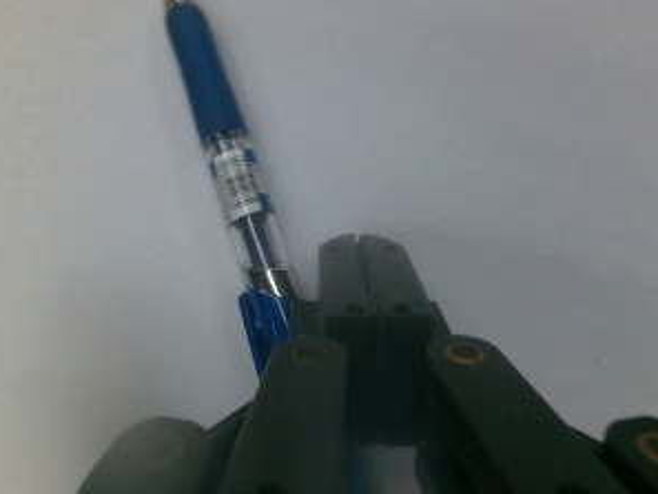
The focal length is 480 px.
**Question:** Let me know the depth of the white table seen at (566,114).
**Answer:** Looks like 11.7 cm.

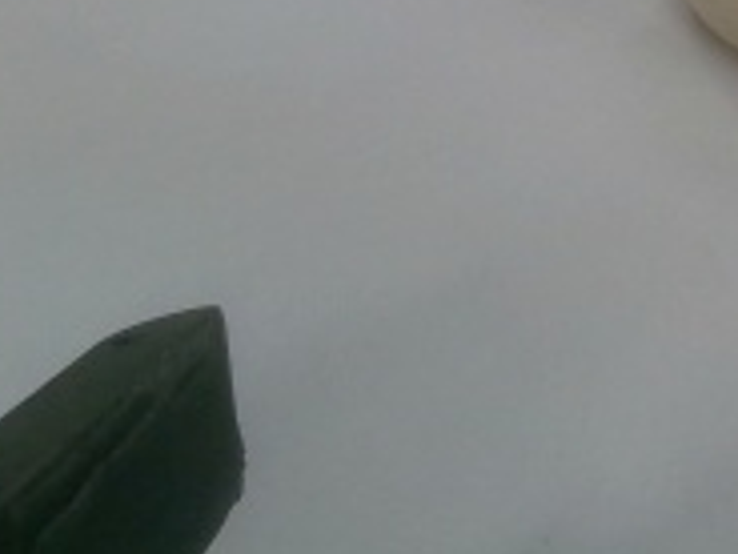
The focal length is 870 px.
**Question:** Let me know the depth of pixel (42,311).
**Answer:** Looks like 19.7 cm.

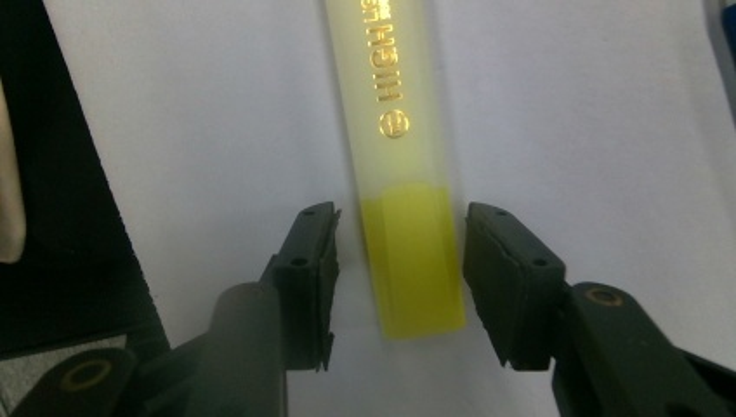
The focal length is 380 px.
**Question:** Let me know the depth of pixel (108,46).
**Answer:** Looks like 11.0 cm.

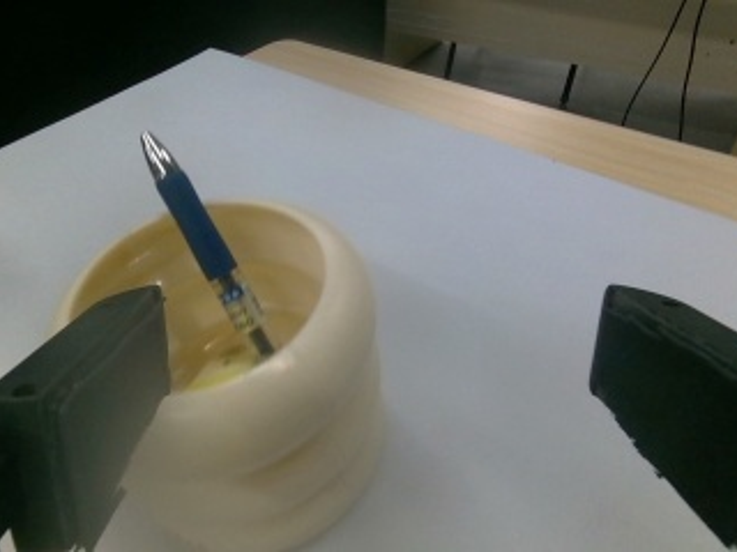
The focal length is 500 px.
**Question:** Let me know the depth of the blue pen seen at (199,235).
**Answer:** Looks like 16.1 cm.

